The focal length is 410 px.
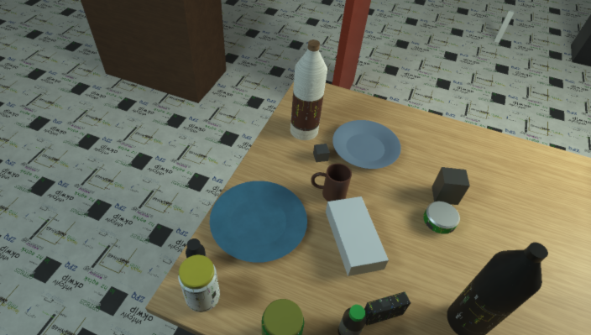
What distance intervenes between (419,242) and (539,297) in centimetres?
28.8

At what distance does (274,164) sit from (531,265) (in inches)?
27.41

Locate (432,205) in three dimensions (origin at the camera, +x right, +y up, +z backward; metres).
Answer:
(0.359, -0.099, -1.102)

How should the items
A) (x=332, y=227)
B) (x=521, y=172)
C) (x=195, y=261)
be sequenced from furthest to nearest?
1. (x=521, y=172)
2. (x=332, y=227)
3. (x=195, y=261)

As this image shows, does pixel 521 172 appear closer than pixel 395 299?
No

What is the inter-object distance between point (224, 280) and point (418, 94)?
2.259 metres

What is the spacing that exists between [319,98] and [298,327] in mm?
635

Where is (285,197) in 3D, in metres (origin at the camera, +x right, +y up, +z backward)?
(-0.029, -0.082, -1.115)

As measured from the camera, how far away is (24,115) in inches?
97.45

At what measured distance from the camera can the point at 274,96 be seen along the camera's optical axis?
2.734 metres

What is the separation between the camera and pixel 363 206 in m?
1.069

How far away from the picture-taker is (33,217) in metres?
2.008

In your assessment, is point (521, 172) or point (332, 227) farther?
point (521, 172)

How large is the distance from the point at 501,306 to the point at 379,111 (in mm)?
761

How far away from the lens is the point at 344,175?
3.686 feet

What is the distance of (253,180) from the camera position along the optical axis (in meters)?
1.141

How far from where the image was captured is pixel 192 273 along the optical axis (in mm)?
828

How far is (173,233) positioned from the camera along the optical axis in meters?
2.005

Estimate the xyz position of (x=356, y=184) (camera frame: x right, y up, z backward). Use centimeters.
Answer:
(17.1, -4.8, -117.8)

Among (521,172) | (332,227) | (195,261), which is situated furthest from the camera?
(521,172)

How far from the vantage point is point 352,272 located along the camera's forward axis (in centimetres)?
97.7

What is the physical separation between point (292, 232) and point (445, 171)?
43.8 centimetres
